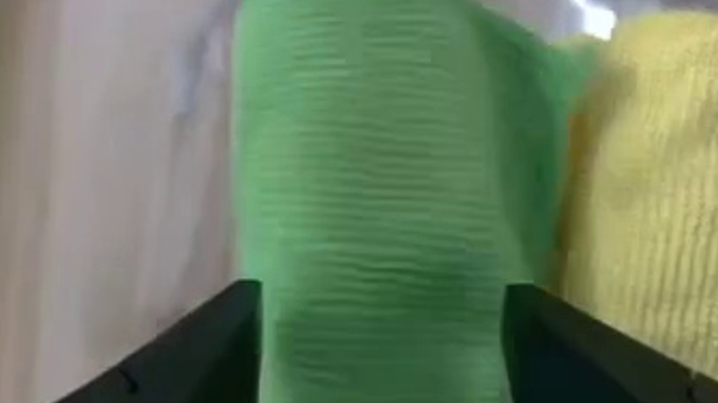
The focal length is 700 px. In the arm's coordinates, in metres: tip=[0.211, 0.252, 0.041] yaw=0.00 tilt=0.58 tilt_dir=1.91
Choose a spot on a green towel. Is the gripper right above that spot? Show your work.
Green towel: at (380, 234)
Going straight down, the gripper lands at: (398, 318)
Error right in the picture ≈ -0.002 m
Error up in the picture ≈ 0.013 m
Picture right, in the arm's axes = (cos(yaw), sin(yaw)) = (cos(0.00), sin(0.00)) = (1.000, 0.000)
Picture up, in the arm's axes = (-sin(yaw), cos(yaw)) = (0.000, 1.000)
Move = error right * picture right + error up * picture up = -0.002 * (1.000, 0.000) + 0.013 * (0.000, 1.000) = (-0.002, 0.013) m
New position = tip + move = (0.211, 0.252) + (-0.002, 0.013) = (0.209, 0.265) m
Distance to move = sqrt((-0.002)^2 + 0.013^2) = 0.013 m
Lined up (within 0.02 m)? 0.013 < 0.02, so yes
